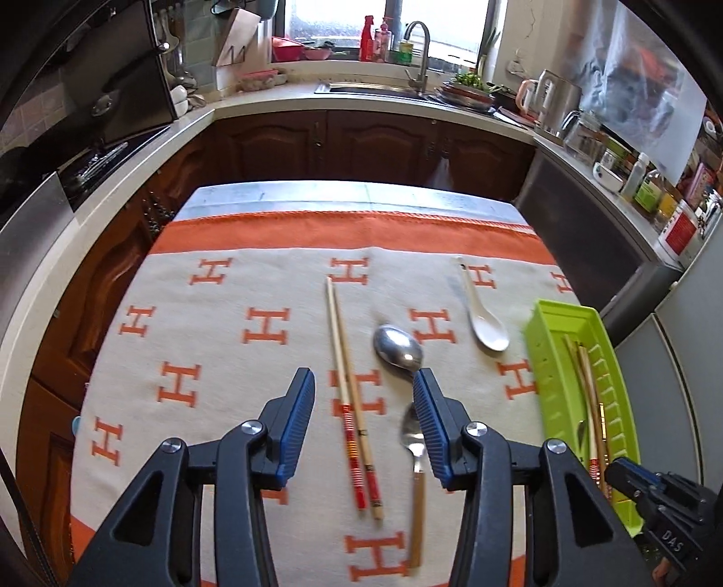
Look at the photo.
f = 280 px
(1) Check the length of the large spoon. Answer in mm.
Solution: 53
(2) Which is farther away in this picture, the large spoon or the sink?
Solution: sink
